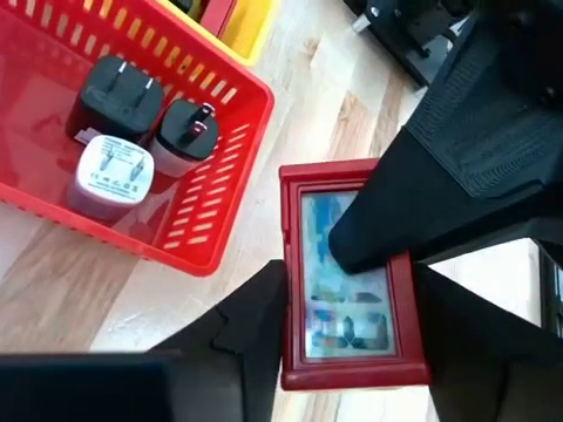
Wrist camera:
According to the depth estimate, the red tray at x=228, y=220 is 17.9cm from the camera.
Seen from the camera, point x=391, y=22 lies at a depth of 38.6cm.
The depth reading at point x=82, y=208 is 18.6cm.
